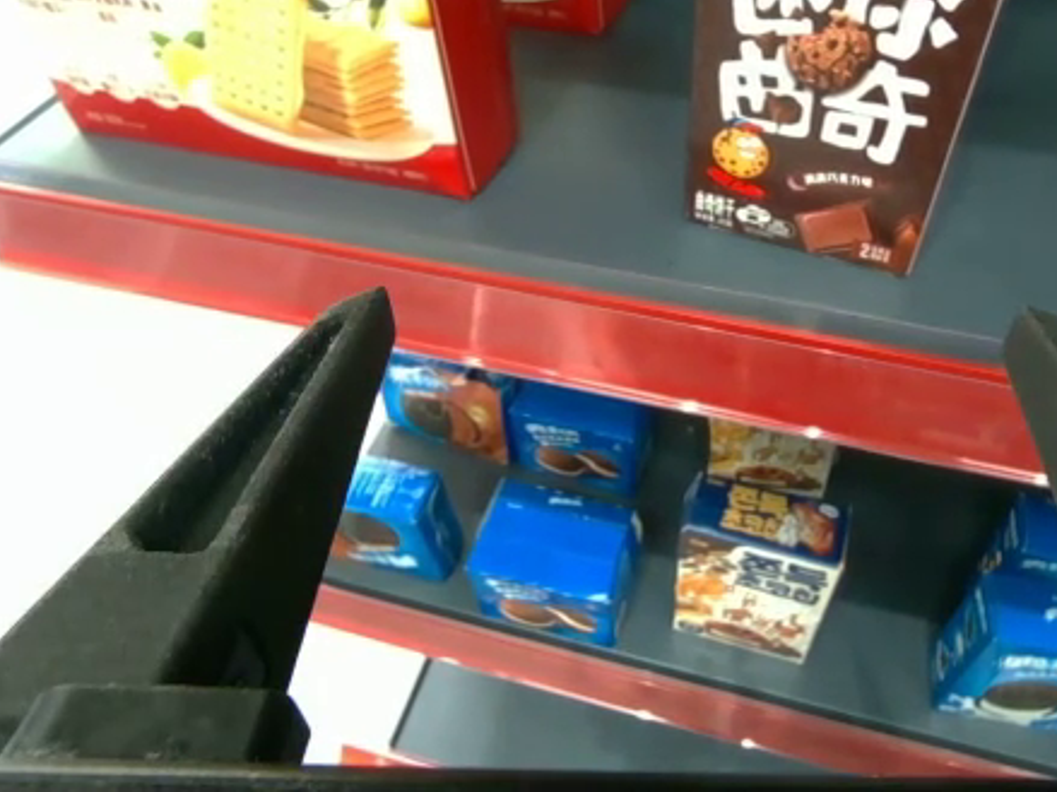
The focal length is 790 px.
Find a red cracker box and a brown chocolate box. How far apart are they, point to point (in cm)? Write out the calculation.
Red cracker box: pixel (275, 44), depth ≈ 28.1 cm
Brown chocolate box: pixel (846, 10), depth ≈ 22.5 cm
Difference across the image ≈ 19.0 cm
Depth difference = 28.1 - 22.5 = 5.6 cm
Straight-line distance = √(difference across the image² + depth difference²) = √(19.0² + 5.6²) = 19.8 cm
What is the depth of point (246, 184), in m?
0.315
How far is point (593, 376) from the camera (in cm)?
30.2
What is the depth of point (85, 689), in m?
0.064
